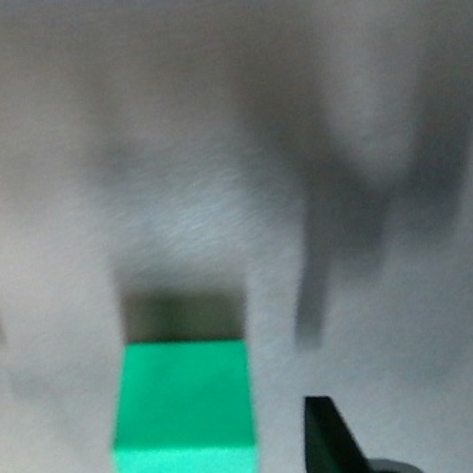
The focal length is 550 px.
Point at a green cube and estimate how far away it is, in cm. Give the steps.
Location: (185, 440)
Opposite edges: (114, 437), (253, 434)
Size in the image = sqrt((253 - 114)^2 + (437 - 434)^2) = 139 px
Actual size: about 3.3 cm
Distance = focal length * actual size / size in the image = 550 * 3.3 / 139 = 13.1 cm
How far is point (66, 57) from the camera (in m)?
0.121
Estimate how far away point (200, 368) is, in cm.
14.9
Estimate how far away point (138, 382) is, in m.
0.146
